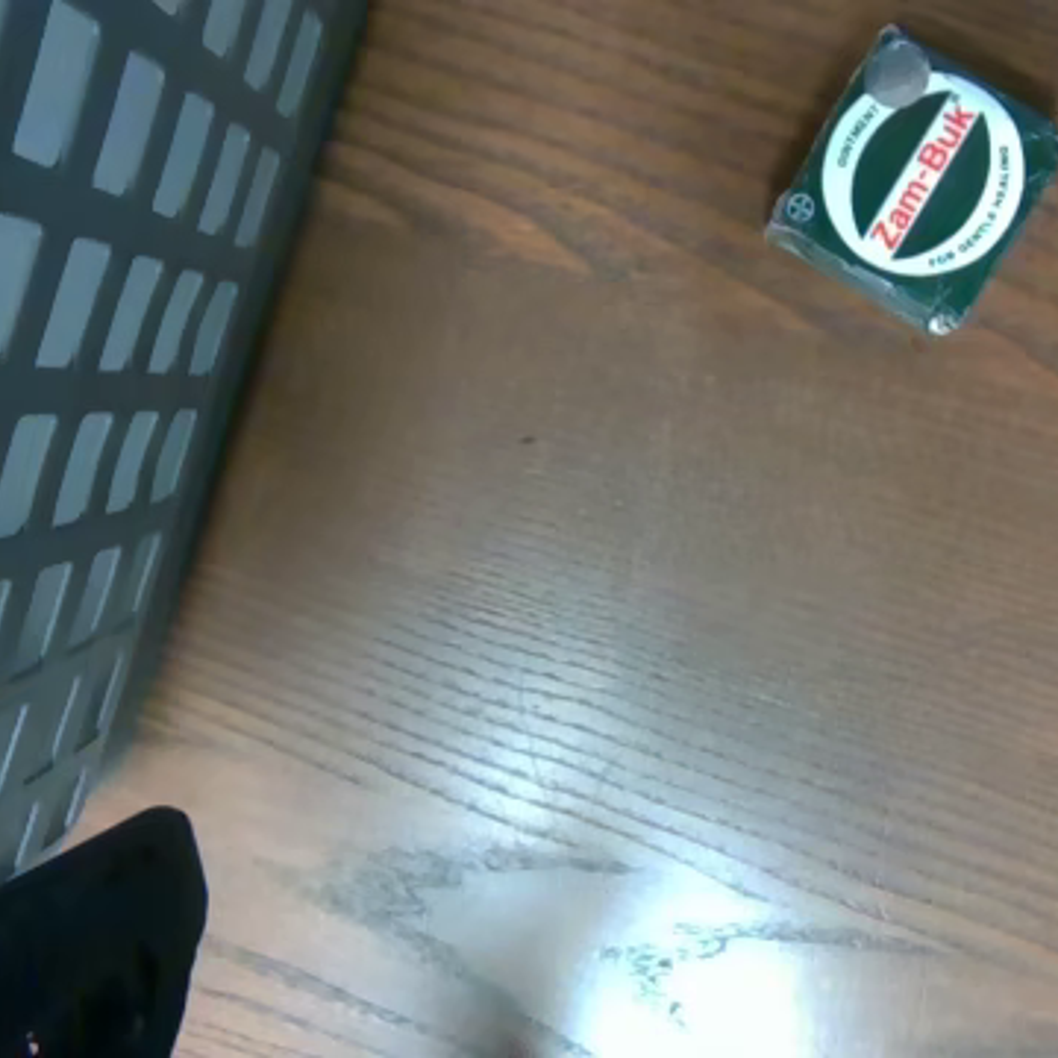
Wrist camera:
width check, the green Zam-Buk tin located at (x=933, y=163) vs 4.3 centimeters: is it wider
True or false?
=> True
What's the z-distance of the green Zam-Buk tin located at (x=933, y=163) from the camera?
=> Roughly 26.3 centimeters.
